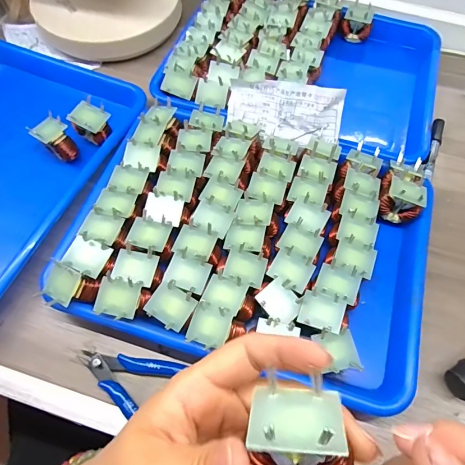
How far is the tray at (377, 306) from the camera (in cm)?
36.0
